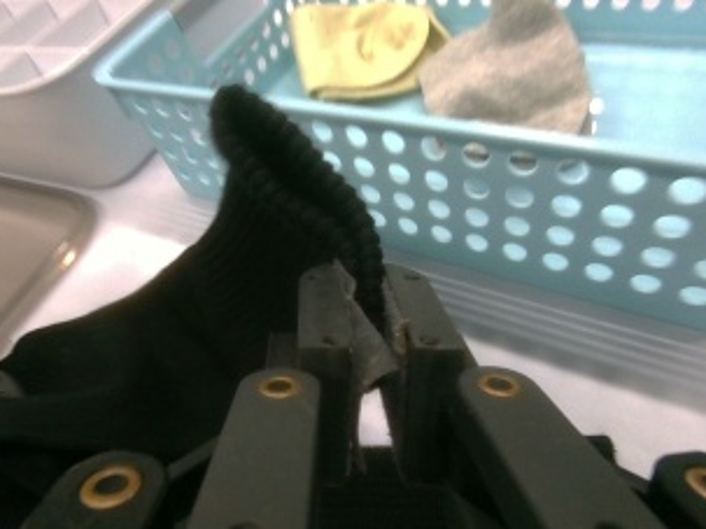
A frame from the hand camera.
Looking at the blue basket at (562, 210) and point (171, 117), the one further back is point (171, 117).
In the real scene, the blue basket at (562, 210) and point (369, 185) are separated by 7.4 centimeters, point to point.
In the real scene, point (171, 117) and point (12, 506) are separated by 17.9 centimeters, point to point.
